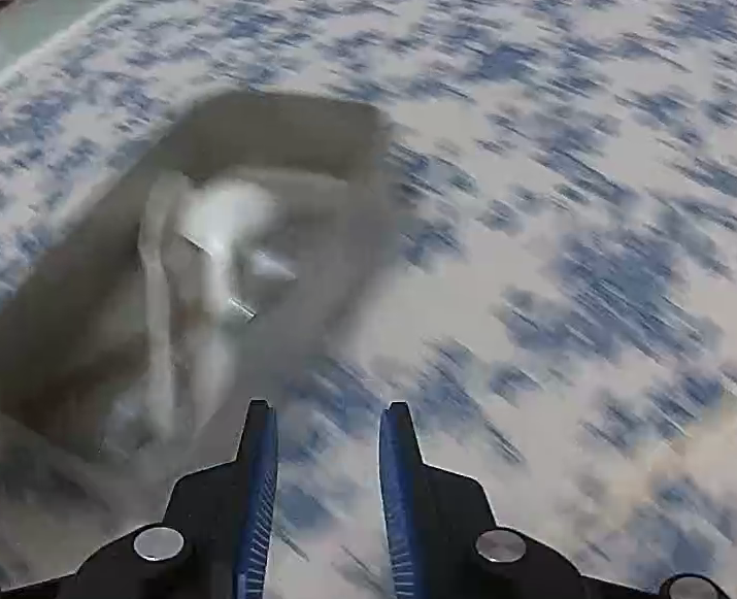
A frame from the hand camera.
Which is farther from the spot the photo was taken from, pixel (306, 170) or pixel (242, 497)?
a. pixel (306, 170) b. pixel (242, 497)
a. pixel (306, 170)

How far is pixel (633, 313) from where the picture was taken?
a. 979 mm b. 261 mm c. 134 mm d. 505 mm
b. 261 mm

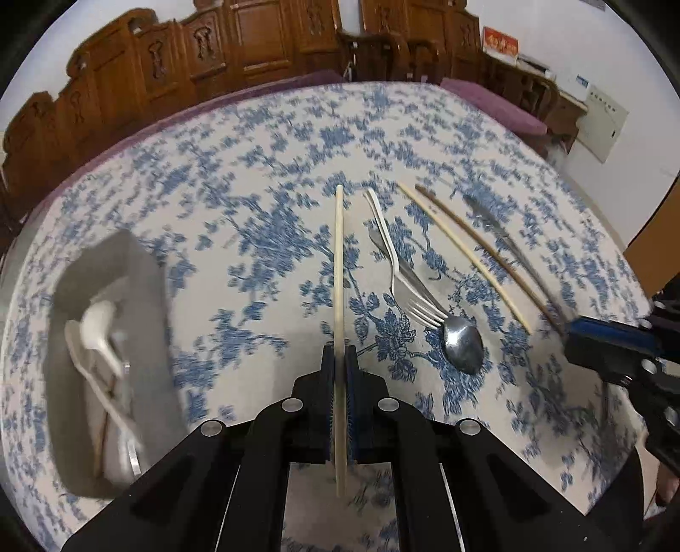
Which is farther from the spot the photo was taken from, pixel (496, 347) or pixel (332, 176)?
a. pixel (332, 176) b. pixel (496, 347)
a. pixel (332, 176)

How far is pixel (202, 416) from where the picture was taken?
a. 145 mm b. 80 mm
a. 145 mm

